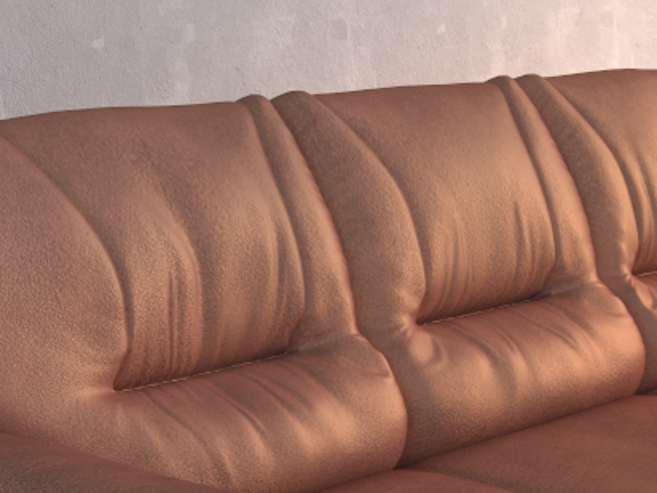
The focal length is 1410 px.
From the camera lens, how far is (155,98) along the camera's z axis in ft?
9.97

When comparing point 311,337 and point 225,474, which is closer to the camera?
point 225,474

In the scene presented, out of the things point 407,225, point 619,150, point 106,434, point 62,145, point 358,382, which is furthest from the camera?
point 619,150

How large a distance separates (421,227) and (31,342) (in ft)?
2.25

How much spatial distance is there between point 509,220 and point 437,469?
0.46 metres

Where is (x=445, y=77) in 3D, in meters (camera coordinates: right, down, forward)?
(0.30, -0.43, 3.67)

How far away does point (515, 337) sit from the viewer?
2160 mm

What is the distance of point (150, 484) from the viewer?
1.22 meters

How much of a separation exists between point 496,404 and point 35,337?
72 cm

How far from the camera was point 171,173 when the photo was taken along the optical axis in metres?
1.86

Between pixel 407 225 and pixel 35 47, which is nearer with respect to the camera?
pixel 407 225

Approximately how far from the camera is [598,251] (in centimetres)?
242

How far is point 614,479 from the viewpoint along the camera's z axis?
6.10 ft

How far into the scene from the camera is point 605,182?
2.44 meters

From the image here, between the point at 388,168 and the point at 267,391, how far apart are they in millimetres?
444

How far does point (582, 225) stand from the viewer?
2366 mm

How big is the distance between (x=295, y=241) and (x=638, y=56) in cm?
252

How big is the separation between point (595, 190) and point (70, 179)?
3.34 ft

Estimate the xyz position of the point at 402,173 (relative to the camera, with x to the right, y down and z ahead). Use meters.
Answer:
(0.11, -0.11, 2.13)

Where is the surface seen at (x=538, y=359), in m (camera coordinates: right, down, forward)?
(0.31, 0.17, 2.14)

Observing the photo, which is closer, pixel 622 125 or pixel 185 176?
pixel 185 176

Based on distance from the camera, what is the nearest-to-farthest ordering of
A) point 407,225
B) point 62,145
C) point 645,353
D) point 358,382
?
point 62,145, point 358,382, point 407,225, point 645,353

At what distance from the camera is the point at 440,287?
214 centimetres
